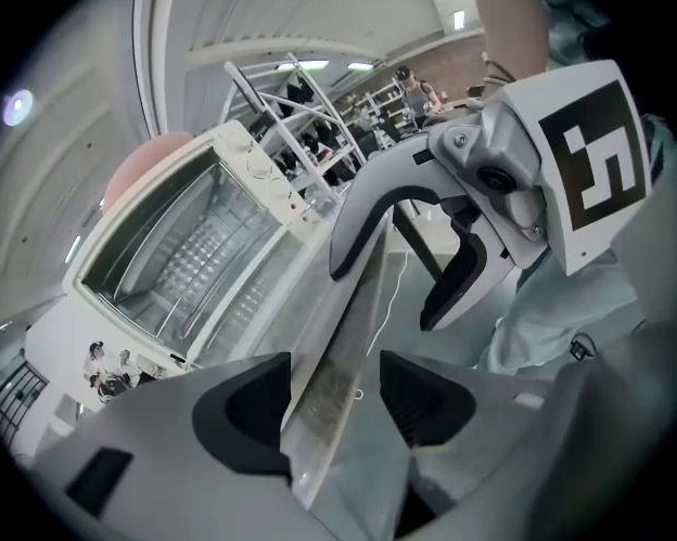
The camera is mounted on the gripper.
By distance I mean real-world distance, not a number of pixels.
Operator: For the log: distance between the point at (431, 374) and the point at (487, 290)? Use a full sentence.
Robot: The point at (431, 374) and the point at (487, 290) are 8.3 cm apart.
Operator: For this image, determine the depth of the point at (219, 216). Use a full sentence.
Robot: In camera coordinates, the point at (219, 216) has a depth of 41.4 cm.
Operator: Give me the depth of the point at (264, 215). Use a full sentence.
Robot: In this image, the depth of the point at (264, 215) is roughly 34.1 cm.
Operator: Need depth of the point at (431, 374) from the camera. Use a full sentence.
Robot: The z-distance from the camera to the point at (431, 374) is 5.4 cm.
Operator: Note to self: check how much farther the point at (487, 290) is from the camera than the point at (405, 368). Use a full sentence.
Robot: The point at (487, 290) sits deeper in the scene than the point at (405, 368), by 2.4 cm.
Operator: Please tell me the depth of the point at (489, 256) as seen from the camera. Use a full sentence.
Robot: Seen from the camera, the point at (489, 256) lies at a depth of 8.3 cm.
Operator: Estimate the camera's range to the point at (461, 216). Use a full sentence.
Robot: Relative to the camera, the point at (461, 216) sits at a depth of 8.6 cm.
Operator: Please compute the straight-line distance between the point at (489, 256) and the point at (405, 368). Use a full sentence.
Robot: The 3D distance between the point at (489, 256) and the point at (405, 368) comes to 8.7 cm.
